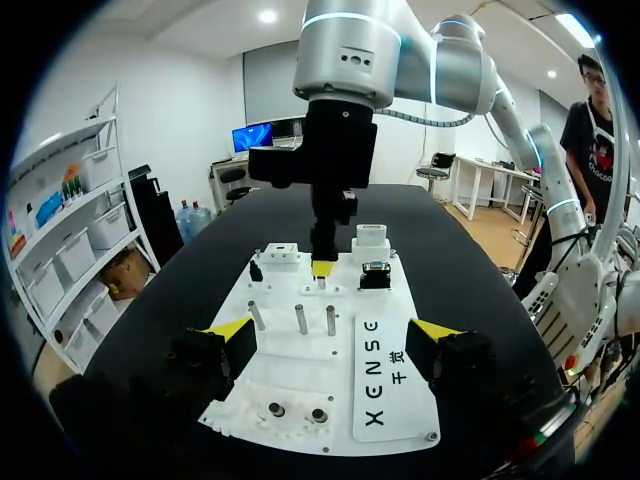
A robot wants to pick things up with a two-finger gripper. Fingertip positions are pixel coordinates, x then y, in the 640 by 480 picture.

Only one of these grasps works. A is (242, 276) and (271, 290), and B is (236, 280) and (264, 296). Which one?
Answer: A

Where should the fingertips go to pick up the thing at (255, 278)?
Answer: [[242, 291], [274, 272]]

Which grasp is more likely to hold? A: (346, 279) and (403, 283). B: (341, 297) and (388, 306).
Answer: A

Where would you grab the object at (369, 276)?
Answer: [[346, 288], [399, 279]]

